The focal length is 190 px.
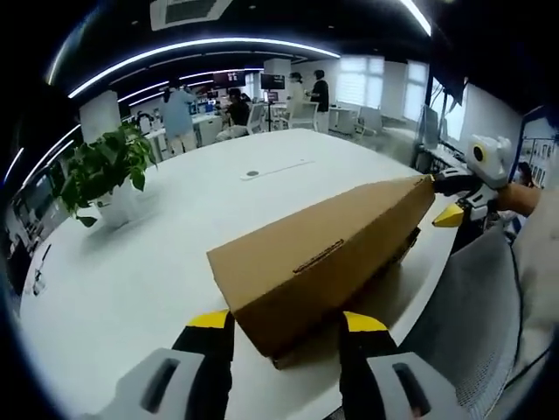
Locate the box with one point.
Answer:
(322, 254)

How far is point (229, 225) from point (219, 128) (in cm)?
291.1

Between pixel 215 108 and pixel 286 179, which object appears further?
pixel 215 108

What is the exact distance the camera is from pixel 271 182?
1.789 ft

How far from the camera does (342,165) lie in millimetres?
657

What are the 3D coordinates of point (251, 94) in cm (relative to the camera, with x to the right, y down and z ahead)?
(-122.4, -450.0, 493.2)

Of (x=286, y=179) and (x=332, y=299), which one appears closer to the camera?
(x=332, y=299)

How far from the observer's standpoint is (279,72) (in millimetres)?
4219

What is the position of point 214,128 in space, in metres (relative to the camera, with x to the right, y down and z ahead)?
(-1.208, -1.640, 2.516)

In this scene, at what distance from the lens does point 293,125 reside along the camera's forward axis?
2.487 meters

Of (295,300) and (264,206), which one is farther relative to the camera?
(264,206)

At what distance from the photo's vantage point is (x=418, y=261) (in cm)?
31.0

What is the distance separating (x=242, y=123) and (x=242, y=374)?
2.876 metres

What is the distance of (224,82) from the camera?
86.65 inches

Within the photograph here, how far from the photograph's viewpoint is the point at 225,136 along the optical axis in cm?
241.5

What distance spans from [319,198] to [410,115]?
444.7cm

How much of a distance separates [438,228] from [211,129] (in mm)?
3141

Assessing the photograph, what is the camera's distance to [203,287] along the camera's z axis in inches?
10.84
